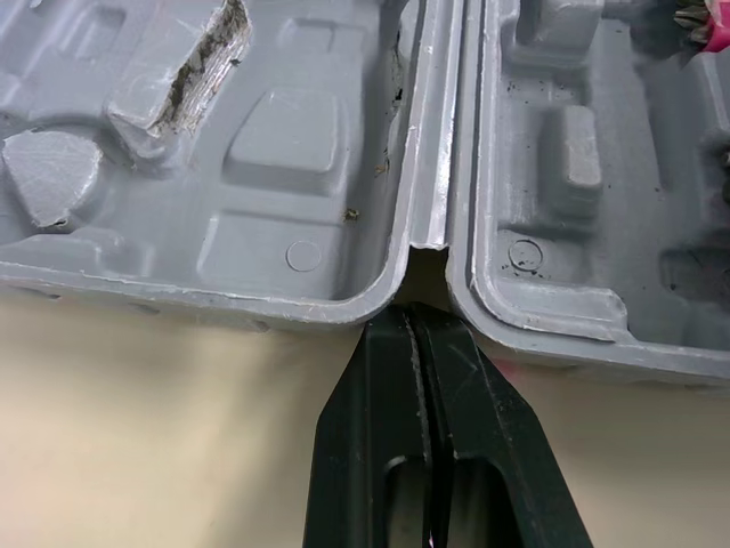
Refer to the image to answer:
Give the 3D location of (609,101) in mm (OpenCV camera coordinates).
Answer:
(68, -49, 126)

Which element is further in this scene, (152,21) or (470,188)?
(152,21)

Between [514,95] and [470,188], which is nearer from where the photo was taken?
[470,188]

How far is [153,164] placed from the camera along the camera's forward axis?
0.11 meters

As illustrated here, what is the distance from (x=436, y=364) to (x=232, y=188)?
71mm

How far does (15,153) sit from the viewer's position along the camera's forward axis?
4.24 inches

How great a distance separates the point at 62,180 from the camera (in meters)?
0.10

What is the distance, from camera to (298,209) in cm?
10.8

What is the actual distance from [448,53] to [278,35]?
0.204 feet

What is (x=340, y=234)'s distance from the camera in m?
0.10

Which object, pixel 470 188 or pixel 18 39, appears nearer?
pixel 470 188

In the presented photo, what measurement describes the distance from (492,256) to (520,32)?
0.264 ft

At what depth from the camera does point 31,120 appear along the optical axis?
11.5cm

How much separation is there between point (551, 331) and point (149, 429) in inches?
3.38

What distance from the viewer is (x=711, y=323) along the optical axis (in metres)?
0.10

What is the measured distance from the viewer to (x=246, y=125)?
115 millimetres

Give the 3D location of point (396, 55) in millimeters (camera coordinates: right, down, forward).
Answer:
(7, -57, 117)

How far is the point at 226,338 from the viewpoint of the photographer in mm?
109

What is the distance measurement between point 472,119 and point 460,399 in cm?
5.8

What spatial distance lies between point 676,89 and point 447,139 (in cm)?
7.7

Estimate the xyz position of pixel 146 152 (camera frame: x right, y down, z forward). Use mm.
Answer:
(-54, -30, 110)
